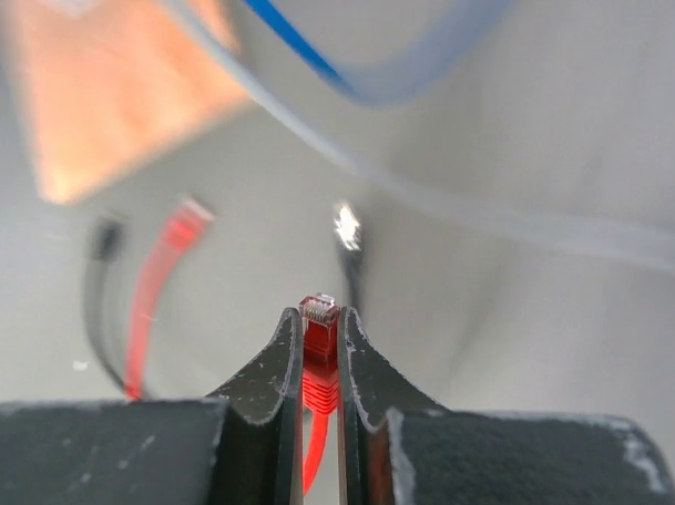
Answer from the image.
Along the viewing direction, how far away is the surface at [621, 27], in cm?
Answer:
28.1
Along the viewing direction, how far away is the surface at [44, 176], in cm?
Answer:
42.8
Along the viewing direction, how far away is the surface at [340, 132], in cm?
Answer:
33.5
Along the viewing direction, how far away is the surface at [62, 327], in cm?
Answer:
40.7
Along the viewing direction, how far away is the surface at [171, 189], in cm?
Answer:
38.0
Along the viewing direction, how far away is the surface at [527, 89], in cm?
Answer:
29.6
